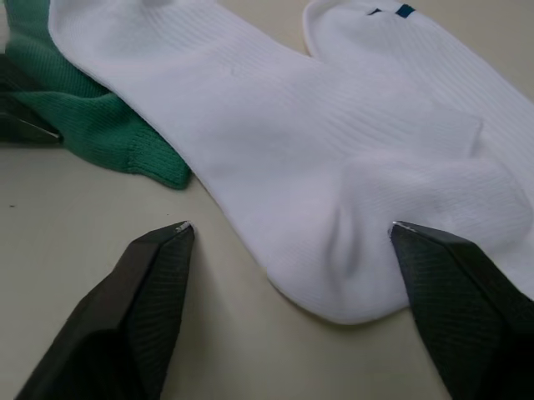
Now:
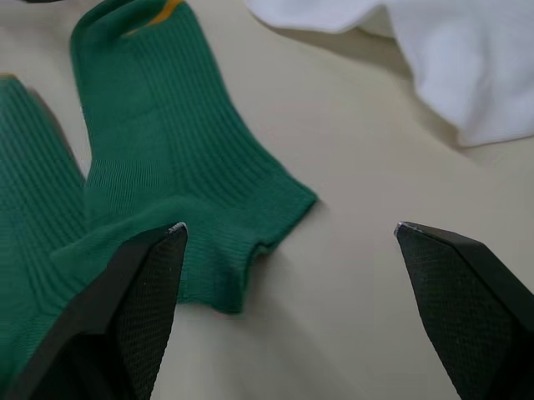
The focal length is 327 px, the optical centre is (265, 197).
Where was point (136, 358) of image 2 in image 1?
on the gripper
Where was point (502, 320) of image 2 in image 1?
on the gripper
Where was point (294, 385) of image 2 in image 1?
out of view
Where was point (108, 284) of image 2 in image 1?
on the gripper
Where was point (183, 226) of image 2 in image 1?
on the gripper
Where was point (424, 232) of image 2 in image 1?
on the gripper
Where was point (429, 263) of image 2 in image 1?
on the gripper
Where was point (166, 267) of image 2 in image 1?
on the gripper
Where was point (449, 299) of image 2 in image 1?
on the gripper
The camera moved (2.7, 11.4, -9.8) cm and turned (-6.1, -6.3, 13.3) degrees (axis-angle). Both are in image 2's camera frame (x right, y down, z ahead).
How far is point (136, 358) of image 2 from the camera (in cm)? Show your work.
Same point in image 1: it moves with the camera, so can't triangulate
Depth ≈ 6.3 cm
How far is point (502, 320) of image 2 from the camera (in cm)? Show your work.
Same point in image 1: it moves with the camera, so can't triangulate
Depth ≈ 5.9 cm
